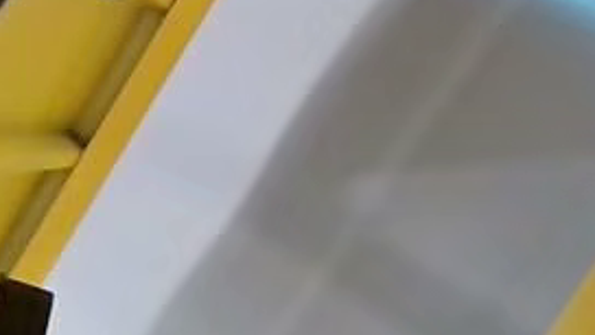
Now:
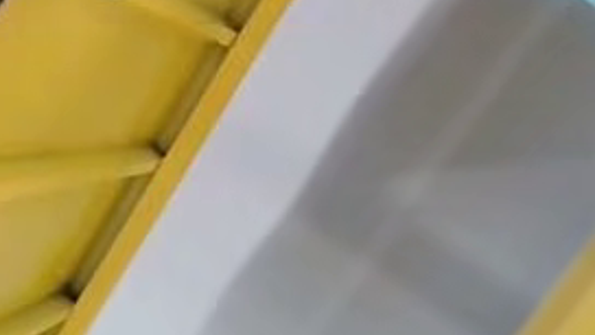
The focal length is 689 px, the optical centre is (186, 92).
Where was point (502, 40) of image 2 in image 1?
[461, 30]
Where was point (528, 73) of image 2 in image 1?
[490, 65]
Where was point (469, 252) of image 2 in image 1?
[432, 266]
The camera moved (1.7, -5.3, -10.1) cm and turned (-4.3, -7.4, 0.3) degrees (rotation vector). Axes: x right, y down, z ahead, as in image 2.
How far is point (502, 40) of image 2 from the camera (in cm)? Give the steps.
Match in image 1: (461, 30)
Lens distortion: small
With the camera's turn undone = (461, 30) rotated by (4.3, 7.4, -0.3) degrees = (573, -30)
Shift in x = 573 - 502 = 71 px
Pixels from centre = 573 - 186 = 387 px
Depth = (focal length · move right - pixels from centre · move ahead) / shift = (689 · 1.7 - 387 · (-10.1)) / 71 = (1171.3 - (-3908.7)) / 71 = 5080 / 71 = 71.5 cm
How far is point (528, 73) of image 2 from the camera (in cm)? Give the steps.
Match in image 1: (490, 65)
Lens distortion: small
With the camera's turn undone = (490, 65) rotated by (4.3, 7.4, -0.3) degrees = (605, 7)
Shift in x = 605 - 528 = 77 px
Pixels from centre = 605 - 186 = 419 px
Depth = (focal length · move right - pixels from centre · move ahead) / shift = (689 · 1.7 - 419 · (-10.1)) / 77 = (1171.3 - (-4231.9)) / 77 = 5403.2 / 77 = 70.2 cm
